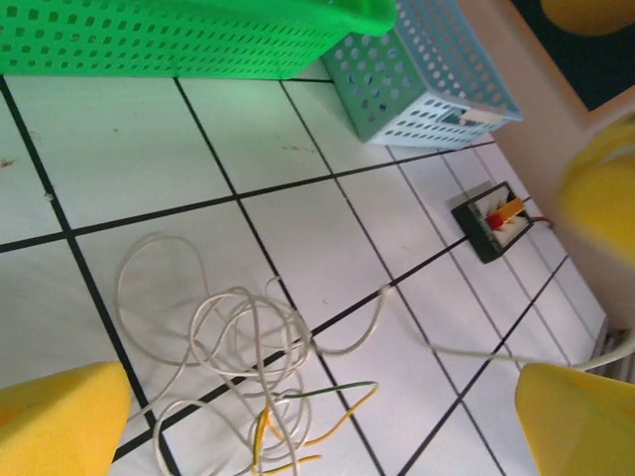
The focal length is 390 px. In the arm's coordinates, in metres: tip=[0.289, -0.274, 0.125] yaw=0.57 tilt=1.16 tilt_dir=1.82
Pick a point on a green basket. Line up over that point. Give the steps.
Green basket: at (219, 39)
Going straight down, the gripper lands at: (165, 436)
Offset right in the picture: about -0.031 m (measured in the arm's xy plane; from this camera angle, the point appears right of the landing spot)
Offset up in the picture: about 0.207 m
Picture right, in the arm's axes = (cos(yaw), sin(yaw)) = (cos(0.57), sin(0.57)) = (0.842, 0.540)
Picture up, in the arm's axes = (-sin(yaw), cos(yaw)) = (-0.540, 0.842)
Move = offset right * picture right + offset up * picture up = -0.031 * (0.842, 0.540) + 0.207 * (-0.540, 0.842) = (-0.138, 0.158) m
Target = tip + move = (0.289, -0.274) + (-0.138, 0.158) = (0.151, -0.116) m
Distance to move = sqrt((-0.138)^2 + 0.158^2) = 0.210 m
Lined up to begin with (within 0.02 m)? 0.210 >= 0.02, so no
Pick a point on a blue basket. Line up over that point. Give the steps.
Blue basket: at (422, 84)
Going straight down, the gripper lands at: (165, 436)
Offset right in the picture: about 0.121 m
Offset up in the picture: about 0.253 m
Picture right, in the arm's axes = (cos(yaw), sin(yaw)) = (cos(0.57), sin(0.57)) = (0.842, 0.540)
Picture up, in the arm's axes = (-sin(yaw), cos(yaw)) = (-0.540, 0.842)
Move = offset right * picture right + offset up * picture up = 0.121 * (0.842, 0.540) + 0.253 * (-0.540, 0.842) = (-0.035, 0.278) m
Target = tip + move = (0.289, -0.274) + (-0.035, 0.278) = (0.254, 0.004) m
Distance to move = sqrt((-0.035)^2 + 0.278^2) = 0.280 m
Lined up to begin with (within 0.02 m)? 0.280 >= 0.02, so no
